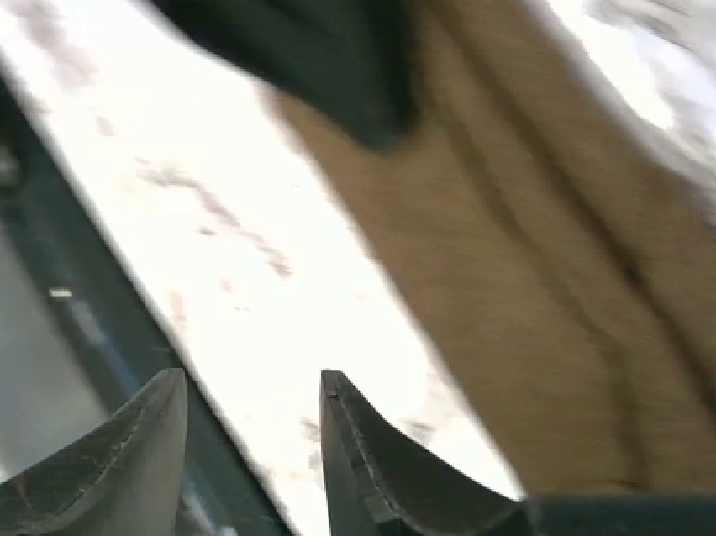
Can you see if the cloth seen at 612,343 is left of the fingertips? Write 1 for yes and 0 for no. 0
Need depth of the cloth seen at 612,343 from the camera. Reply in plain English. The distance from the camera to the cloth seen at 612,343 is 0.180 m.
